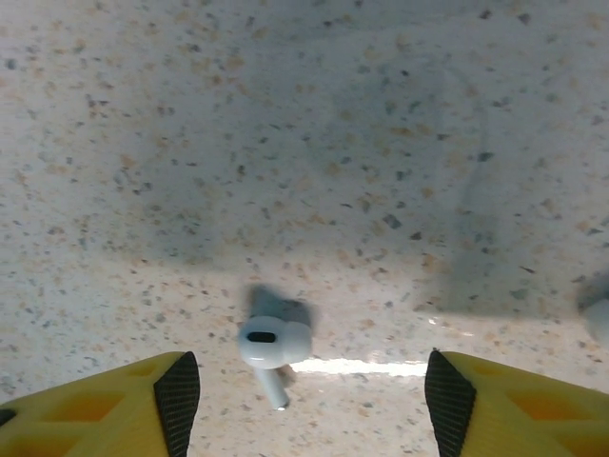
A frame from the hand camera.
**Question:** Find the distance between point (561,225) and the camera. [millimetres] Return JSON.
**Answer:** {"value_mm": 94}

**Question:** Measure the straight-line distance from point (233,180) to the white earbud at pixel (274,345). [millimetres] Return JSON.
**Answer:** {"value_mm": 49}

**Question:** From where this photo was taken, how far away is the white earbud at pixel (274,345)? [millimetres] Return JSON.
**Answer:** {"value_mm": 106}

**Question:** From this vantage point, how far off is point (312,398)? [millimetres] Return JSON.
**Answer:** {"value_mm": 124}

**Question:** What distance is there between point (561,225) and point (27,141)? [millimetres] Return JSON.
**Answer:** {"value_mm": 157}

